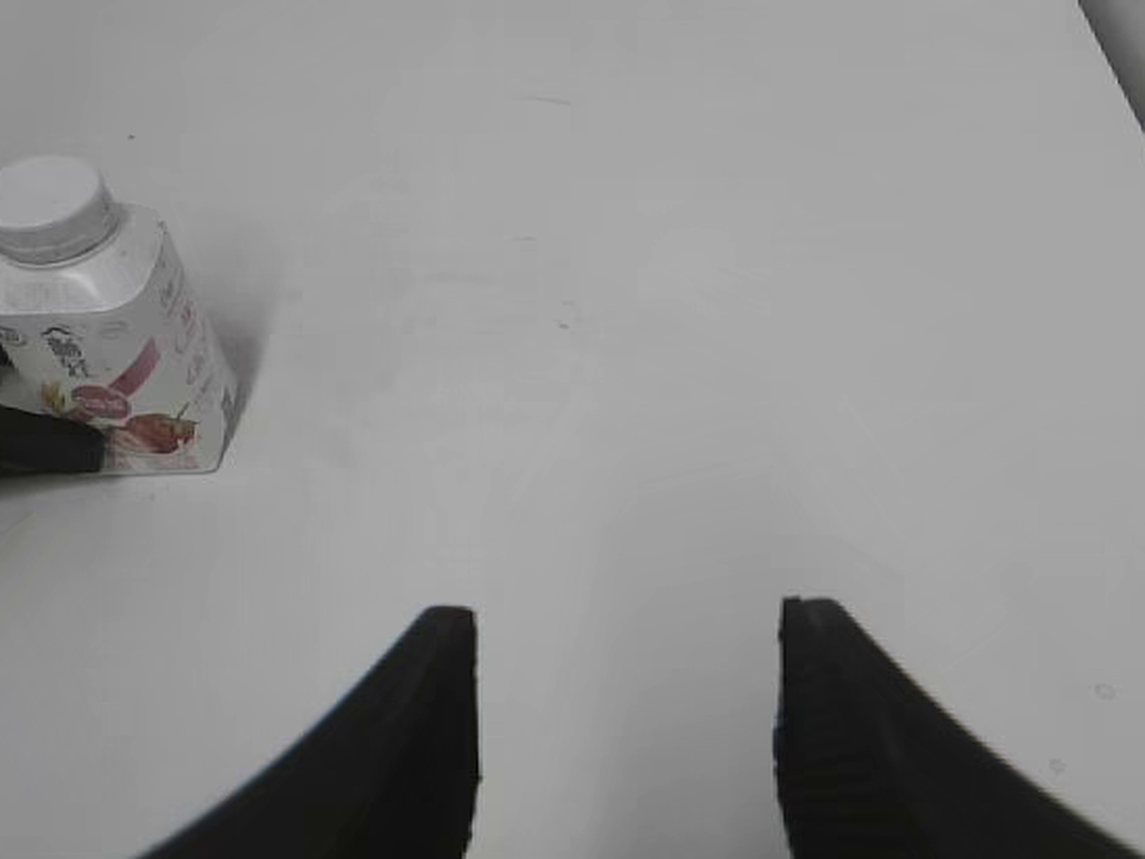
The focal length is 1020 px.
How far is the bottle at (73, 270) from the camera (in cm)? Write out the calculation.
True size ~ 12.4 cm
Edge pixels: (23, 160), (167, 473)
Size in the image = sqrt((167 - 23)**2 + (473 - 160)**2) = 345 px
Distance from the camera = focal length * true size / size in the image = 1020 * 12.4 / 345 = 36.7 cm
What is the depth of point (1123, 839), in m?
0.339
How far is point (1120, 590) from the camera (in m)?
0.394
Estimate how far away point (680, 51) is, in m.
0.607
